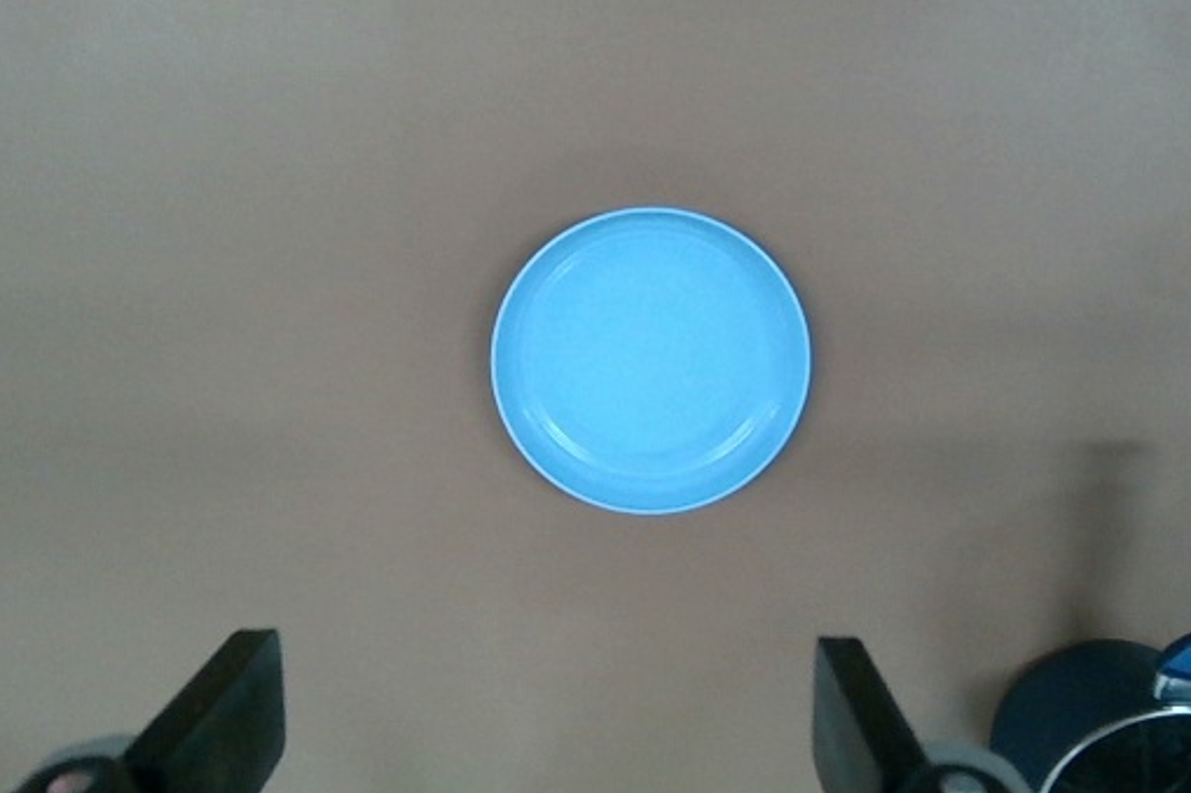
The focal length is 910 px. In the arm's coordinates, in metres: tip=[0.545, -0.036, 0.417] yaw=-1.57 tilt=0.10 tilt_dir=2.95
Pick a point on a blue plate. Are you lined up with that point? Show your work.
Blue plate: at (649, 342)
Going straight down, the gripper lands at: (605, 284)
Error right in the image ≈ 0.027 m
Error up in the image ≈ -0.038 m
Image right, in the arm's axes = (cos(yaw), sin(yaw)) = (cos(-1.57), sin(-1.57)) = (0.001, -1.000)
Image up, in the arm's axes = (-sin(yaw), cos(yaw)) = (1.000, 0.001)
Move = error right · image right + error up · image up = 0.027 · (0.001, -1.000) + (-0.038) · (1.000, 0.001) = (-0.038, -0.027) m
New position = tip + move = (0.545, -0.036) + (-0.038, -0.027) = (0.507, -0.063) m
Length of the move = √((-0.038)² + (-0.027)²) = 0.047 m
Lined up (within 0.02 m)? 0.047 ≥ 0.02, so no
